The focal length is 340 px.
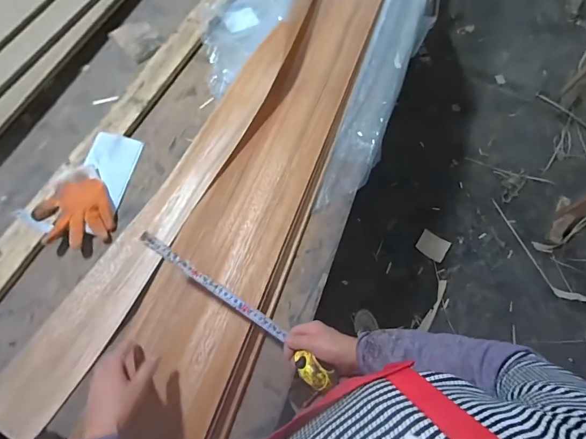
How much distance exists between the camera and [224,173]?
0.754 meters

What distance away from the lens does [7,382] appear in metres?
0.648

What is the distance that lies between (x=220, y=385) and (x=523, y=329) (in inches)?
58.70

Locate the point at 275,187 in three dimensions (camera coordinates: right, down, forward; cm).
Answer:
(-3.6, -6.9, 74.7)

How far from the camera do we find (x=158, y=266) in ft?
2.297

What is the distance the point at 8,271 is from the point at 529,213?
202.7 centimetres

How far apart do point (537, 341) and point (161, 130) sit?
172.9cm

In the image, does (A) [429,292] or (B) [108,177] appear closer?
(B) [108,177]

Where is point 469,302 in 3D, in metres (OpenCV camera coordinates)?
(0.820, 0.385, 1.533)

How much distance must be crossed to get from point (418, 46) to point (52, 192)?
2091mm

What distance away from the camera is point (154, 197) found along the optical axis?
787mm

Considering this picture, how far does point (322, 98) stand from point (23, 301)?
0.755 metres

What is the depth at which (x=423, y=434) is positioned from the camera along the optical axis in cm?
25.4

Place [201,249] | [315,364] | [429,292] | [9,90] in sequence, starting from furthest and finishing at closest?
1. [429,292]
2. [9,90]
3. [201,249]
4. [315,364]

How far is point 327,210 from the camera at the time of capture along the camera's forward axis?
30.27 inches

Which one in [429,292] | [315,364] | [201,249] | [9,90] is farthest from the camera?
[429,292]

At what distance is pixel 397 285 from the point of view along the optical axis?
1.569 metres

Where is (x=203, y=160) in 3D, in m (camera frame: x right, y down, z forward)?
(-0.196, -0.131, 0.784)

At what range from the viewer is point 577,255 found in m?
1.648

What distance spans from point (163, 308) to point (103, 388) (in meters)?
0.165

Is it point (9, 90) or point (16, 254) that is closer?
point (16, 254)

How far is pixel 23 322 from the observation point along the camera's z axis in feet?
2.314

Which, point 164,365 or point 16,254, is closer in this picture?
point 164,365
